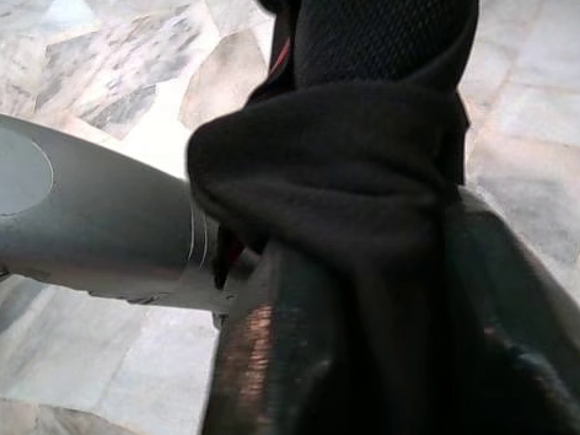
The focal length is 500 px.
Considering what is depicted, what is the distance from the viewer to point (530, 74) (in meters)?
1.02

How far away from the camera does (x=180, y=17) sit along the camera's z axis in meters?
1.40

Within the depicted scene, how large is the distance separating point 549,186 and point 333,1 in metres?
0.94

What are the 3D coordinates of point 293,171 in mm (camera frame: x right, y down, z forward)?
(1, -7, 75)

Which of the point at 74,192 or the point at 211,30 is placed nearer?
the point at 74,192

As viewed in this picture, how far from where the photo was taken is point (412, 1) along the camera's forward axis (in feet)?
0.23

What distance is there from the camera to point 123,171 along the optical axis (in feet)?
0.88

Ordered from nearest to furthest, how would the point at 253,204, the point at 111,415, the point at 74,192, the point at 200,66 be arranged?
the point at 253,204
the point at 74,192
the point at 111,415
the point at 200,66

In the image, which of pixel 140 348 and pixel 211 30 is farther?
pixel 211 30

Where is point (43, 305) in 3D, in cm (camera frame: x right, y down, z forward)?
(-53.8, 19.4, 111.8)

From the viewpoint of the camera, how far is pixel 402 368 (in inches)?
2.52

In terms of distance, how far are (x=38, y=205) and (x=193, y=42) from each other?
119.0 centimetres

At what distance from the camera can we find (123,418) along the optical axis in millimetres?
925

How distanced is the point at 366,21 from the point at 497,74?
1106mm

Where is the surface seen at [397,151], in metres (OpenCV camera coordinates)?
(0.016, -0.010, 0.071)

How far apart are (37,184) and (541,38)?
112.3 centimetres

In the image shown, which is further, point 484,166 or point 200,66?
point 200,66

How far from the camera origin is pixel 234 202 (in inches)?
3.00

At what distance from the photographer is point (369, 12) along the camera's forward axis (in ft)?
0.24

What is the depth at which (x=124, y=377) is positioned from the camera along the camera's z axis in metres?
0.97

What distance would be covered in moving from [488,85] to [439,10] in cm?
108.0

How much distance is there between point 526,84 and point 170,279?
97.3 cm

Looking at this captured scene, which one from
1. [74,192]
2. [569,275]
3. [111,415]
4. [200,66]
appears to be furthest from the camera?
[200,66]
